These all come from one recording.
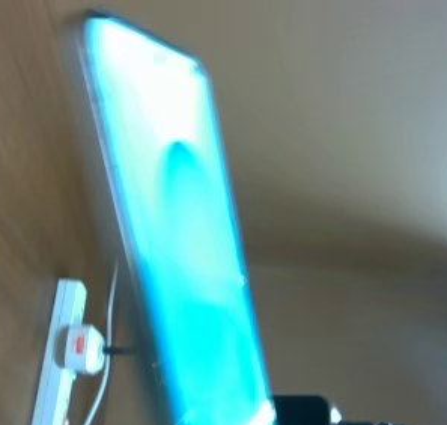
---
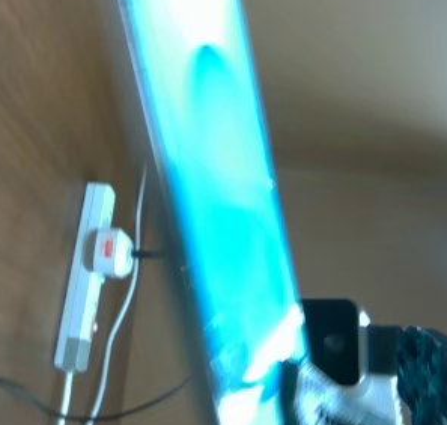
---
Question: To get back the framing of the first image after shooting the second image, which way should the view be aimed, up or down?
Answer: up

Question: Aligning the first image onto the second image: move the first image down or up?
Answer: up

